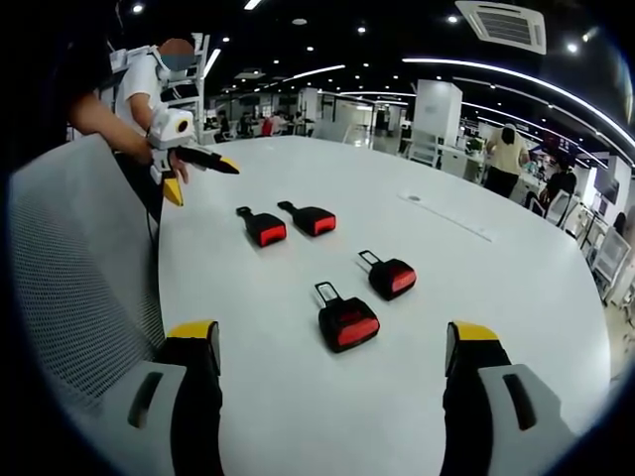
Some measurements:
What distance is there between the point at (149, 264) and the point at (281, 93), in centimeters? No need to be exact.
767
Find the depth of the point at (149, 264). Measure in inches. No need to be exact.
11
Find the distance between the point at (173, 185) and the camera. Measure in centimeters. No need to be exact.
25
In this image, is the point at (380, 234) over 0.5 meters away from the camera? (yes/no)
no
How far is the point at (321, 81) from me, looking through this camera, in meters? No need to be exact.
5.85
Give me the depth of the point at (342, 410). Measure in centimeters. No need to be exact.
14
